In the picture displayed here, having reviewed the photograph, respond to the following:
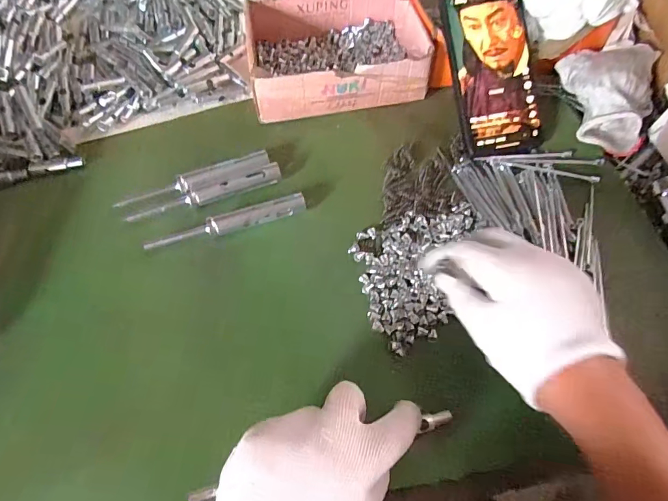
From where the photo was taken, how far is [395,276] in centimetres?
35.2

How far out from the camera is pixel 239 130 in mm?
438

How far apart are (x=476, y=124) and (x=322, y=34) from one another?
0.715 ft

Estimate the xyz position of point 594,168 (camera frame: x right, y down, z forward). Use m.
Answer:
(0.237, -0.074, 0.397)

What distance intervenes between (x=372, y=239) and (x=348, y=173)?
0.076 metres

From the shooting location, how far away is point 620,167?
409mm

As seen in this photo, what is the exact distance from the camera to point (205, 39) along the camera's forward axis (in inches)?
18.79

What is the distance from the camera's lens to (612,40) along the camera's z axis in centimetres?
43.7

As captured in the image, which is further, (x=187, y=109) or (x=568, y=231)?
(x=187, y=109)

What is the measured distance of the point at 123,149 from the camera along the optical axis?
42.3 cm

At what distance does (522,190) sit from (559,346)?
0.195 metres

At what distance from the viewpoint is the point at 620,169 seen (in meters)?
0.408

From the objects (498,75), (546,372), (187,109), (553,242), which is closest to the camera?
(546,372)

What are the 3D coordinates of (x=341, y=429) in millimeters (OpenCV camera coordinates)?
(4, 103, 238)

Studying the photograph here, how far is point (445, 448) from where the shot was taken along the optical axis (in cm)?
30.3

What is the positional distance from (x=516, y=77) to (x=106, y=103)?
40.7cm

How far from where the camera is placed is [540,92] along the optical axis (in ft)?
1.432

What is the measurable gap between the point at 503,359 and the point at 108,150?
15.97 inches

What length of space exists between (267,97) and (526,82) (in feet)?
0.801

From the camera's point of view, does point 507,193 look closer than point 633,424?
No

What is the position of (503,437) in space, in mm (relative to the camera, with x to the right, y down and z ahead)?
(118, 131, 295)

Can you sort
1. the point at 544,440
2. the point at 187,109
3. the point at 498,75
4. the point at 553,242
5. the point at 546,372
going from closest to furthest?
the point at 546,372, the point at 544,440, the point at 553,242, the point at 498,75, the point at 187,109

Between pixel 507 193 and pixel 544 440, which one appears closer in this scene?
pixel 544 440
